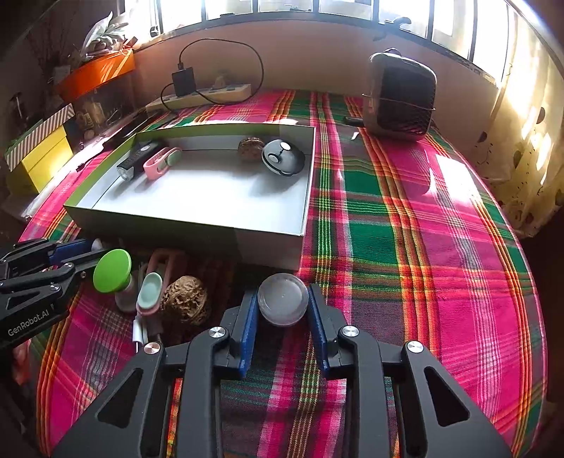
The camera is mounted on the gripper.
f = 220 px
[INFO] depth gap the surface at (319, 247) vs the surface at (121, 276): 4.9cm.
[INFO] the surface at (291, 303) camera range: 10.8cm.
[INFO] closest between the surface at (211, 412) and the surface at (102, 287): The surface at (211, 412).
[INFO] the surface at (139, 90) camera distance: 44.4cm.
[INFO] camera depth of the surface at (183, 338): 10.9cm.
